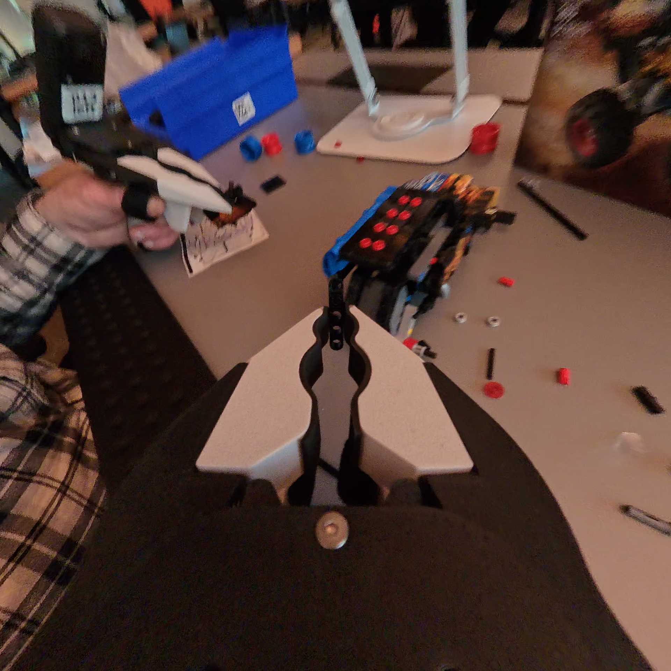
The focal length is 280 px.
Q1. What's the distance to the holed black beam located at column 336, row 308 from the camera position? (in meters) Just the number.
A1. 0.136

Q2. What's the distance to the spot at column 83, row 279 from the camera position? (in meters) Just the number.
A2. 0.346

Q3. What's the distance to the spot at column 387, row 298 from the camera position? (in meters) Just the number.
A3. 0.175

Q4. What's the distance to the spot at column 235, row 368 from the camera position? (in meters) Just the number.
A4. 0.092

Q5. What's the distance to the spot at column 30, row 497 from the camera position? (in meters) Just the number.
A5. 0.197

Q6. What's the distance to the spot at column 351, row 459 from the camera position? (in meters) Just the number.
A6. 0.184

